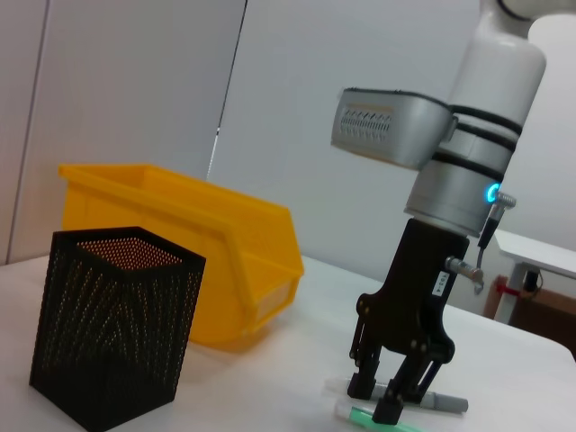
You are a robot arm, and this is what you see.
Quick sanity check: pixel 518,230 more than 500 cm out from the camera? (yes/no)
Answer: no
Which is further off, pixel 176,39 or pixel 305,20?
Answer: pixel 305,20
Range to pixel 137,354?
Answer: 34.2 cm
